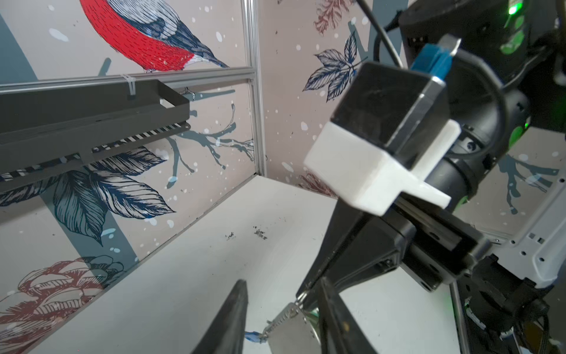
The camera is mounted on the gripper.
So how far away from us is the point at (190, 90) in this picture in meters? 0.604
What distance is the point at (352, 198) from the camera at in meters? 0.070
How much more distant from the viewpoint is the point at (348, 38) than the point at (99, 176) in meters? 0.122
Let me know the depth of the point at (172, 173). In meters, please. 0.610
